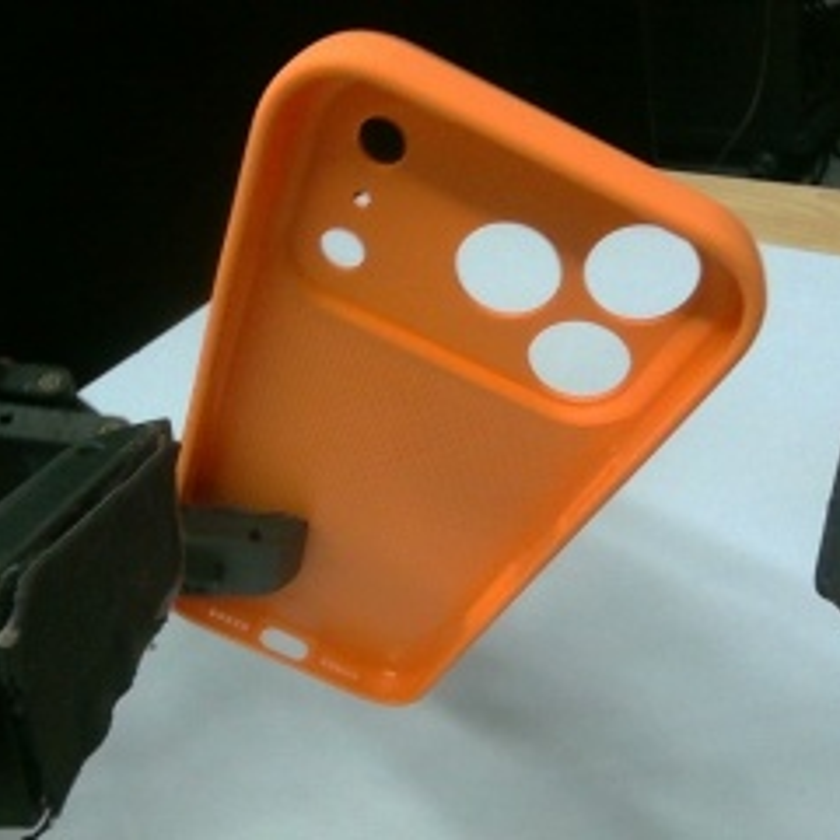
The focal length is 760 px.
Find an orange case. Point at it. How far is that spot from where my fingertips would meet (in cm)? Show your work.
Where the fingertips would meet: at (482, 462), depth ~ 11.2 cm
Orange case: at (400, 418), depth ~ 14.4 cm
Forward = object depth - fingertip depth = 14.4 - 11.2 = 3.2 cm
Right of the fingertips ~ -1.3 cm
Down from the fingertips ~ -0.6 cm
Total distance = sqrt(forward**2 + right**2 + down**2) = sqrt(3.2**2 + (-1.3)**2 + (-0.6)**2) = 3.5 cm
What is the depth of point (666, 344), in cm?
11.9
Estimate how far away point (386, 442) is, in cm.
14.9
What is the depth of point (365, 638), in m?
0.195
